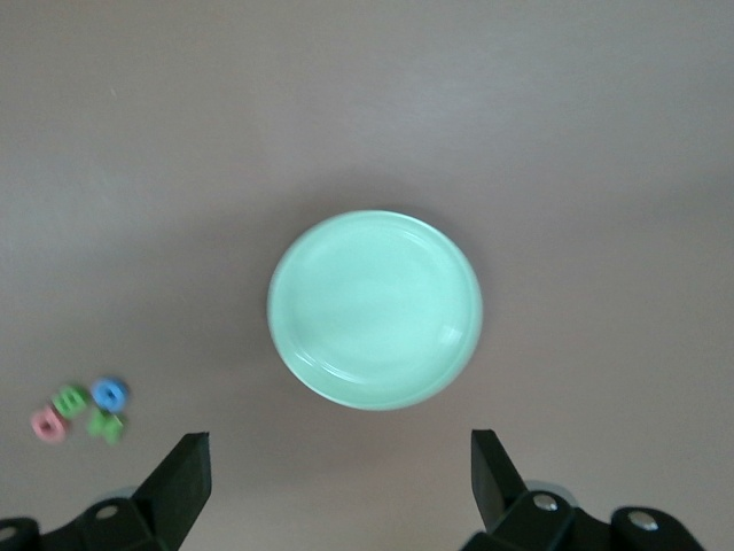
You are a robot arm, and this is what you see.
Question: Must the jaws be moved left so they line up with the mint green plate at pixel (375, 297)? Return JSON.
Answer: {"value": false}

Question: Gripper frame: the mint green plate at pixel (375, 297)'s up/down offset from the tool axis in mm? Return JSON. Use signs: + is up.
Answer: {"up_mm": 7}

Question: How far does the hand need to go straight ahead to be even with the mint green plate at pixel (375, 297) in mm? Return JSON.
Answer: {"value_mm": 283}

